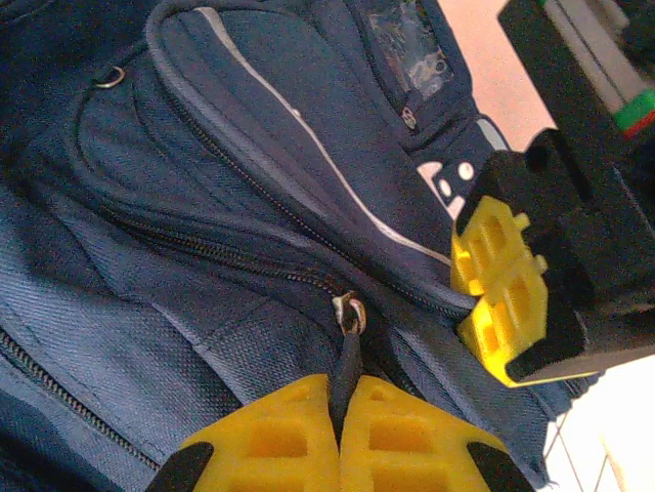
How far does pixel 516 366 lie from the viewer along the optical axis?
100 millimetres

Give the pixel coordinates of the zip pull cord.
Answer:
[349,359]

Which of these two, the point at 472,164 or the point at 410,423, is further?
the point at 472,164

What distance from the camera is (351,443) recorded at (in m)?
0.063

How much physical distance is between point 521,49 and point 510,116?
44.9 cm

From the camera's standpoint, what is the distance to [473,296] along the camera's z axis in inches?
4.77

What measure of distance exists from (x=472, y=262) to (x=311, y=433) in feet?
0.249

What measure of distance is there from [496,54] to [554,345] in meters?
0.488

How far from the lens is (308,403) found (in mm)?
77

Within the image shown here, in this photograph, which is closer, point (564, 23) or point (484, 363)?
point (564, 23)

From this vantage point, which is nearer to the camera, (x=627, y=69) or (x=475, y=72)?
(x=627, y=69)

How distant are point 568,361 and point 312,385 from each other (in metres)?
0.053

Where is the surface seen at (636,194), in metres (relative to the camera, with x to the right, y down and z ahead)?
(0.052, -0.009, 0.067)

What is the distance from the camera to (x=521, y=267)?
0.092m

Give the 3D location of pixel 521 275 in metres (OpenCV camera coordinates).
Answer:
(0.044, 0.006, 0.092)

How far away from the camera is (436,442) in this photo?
6.4 centimetres

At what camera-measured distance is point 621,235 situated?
0.069m

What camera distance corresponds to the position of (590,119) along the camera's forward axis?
72mm
